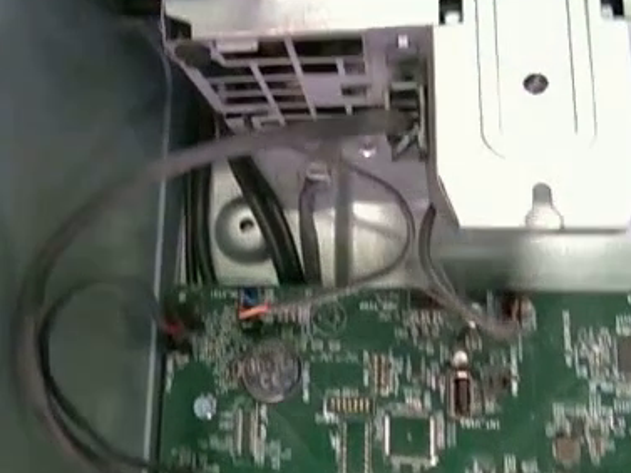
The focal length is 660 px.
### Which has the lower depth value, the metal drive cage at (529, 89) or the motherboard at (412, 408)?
metal drive cage

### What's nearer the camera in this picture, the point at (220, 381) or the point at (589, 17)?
point at (589, 17)

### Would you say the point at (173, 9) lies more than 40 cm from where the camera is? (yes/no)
No.

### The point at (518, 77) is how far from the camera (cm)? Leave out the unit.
14.1

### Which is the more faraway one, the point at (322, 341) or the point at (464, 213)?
point at (322, 341)

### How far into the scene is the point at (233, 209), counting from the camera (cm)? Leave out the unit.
23.4

